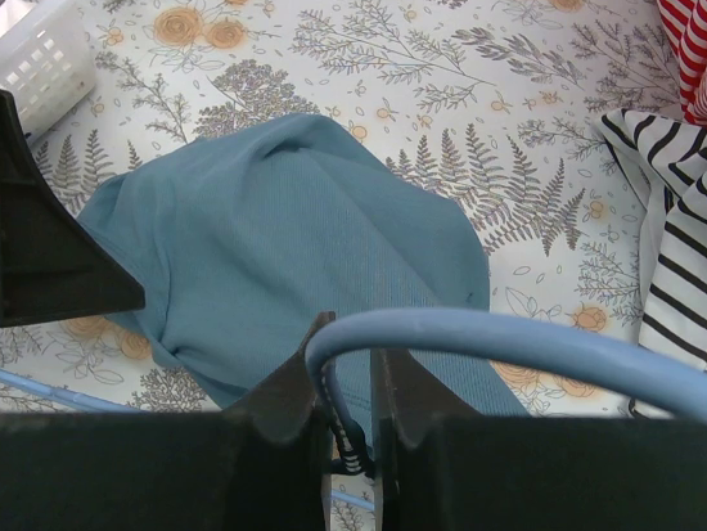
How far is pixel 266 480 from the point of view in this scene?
4.4 cm

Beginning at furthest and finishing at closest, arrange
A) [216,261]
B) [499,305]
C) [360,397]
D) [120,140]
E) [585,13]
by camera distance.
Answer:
[585,13] → [120,140] → [499,305] → [216,261] → [360,397]

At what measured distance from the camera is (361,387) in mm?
265

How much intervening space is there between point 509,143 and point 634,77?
0.120 m

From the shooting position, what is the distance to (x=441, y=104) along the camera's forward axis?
0.386 meters

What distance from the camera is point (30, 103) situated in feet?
1.107

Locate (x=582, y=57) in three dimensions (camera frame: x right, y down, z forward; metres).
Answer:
(0.183, -0.166, 0.396)

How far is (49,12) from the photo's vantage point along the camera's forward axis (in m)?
0.286

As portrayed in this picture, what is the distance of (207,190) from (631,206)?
0.294 metres

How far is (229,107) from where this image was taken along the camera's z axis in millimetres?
388

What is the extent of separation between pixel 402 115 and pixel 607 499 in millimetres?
377

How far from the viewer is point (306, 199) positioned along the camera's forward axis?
1.028 feet

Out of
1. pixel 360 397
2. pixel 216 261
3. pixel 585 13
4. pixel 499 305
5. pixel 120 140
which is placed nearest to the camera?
pixel 360 397

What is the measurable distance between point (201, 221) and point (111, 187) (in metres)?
0.074

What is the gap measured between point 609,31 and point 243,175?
322mm

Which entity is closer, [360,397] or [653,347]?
[360,397]

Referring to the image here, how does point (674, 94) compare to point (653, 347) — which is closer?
point (653, 347)

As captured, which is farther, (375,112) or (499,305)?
(375,112)

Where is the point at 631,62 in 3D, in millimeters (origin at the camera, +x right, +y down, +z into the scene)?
(222, -162, 394)

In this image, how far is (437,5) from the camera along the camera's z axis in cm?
41.3

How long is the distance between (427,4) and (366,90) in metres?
0.098

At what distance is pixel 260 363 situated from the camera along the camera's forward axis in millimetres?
291

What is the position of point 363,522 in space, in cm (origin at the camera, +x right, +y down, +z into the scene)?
(0.6, 15.6, 30.6)
